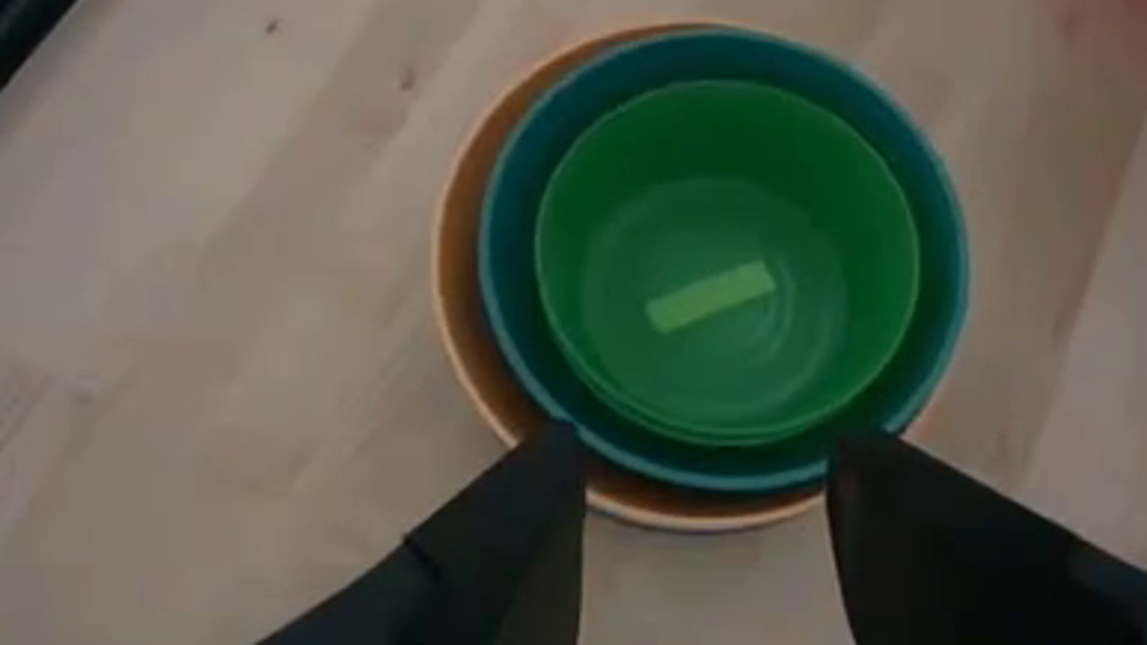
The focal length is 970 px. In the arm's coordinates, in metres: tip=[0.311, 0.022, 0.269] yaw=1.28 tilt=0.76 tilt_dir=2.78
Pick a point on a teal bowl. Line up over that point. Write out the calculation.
Teal bowl: pixel (723, 52)
Spot straight below the gripper: (612, 641)
Gap right in the image ≈ 0.030 m
Gap up in the image ≈ 0.177 m
Image right, in the arm's axes = (cos(yaw), sin(yaw)) = (cos(1.28), sin(1.28)) = (0.287, 0.958)
Image up, in the arm's axes = (-sin(yaw), cos(yaw)) = (-0.958, 0.287)
Move = gap right × image right + gap up × image up = 0.030 × (0.287, 0.958) + 0.177 × (-0.958, 0.287) = (-0.161, 0.080) m
New position = tip + move = (0.311, 0.022) + (-0.161, 0.080) = (0.150, 0.102) m
Distance to move = √((-0.161)² + 0.080²) = 0.180 m
Lined up before moving (within 0.02 m)? 0.180 ≥ 0.02, so no
